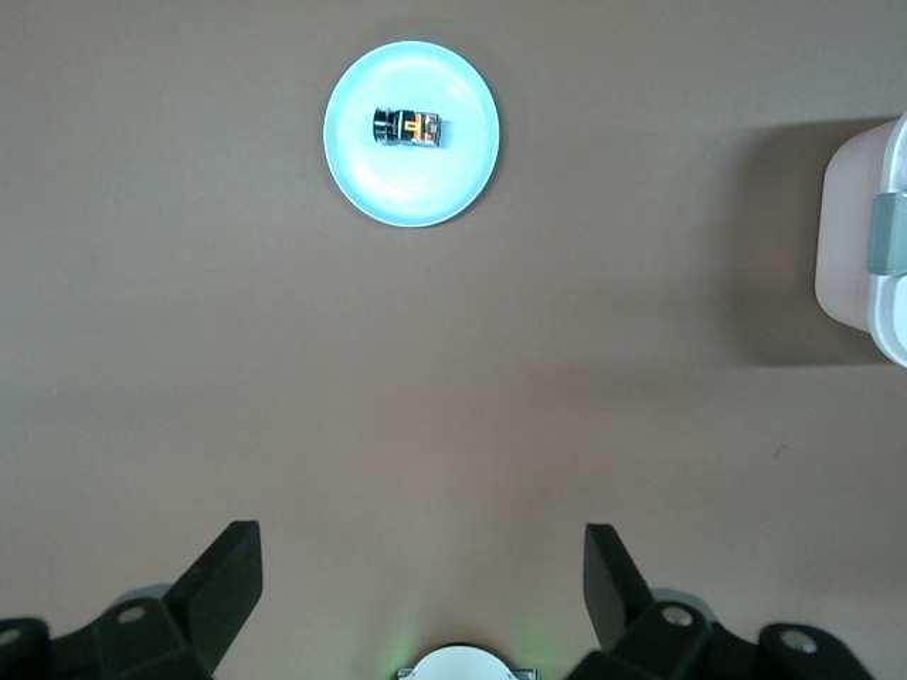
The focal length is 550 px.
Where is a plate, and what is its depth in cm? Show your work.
Pixel: (411, 191)
Endpoints: (411, 41), (411, 227)
Span in the image = 227 - 41 = 186 px
Real span ~ 18.6 cm
Depth = focal length * real span / span in the image = 550 * 18.6 / 186 = 55.0 cm
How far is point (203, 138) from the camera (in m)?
0.602
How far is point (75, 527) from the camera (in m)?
0.716
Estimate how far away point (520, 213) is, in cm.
59.7
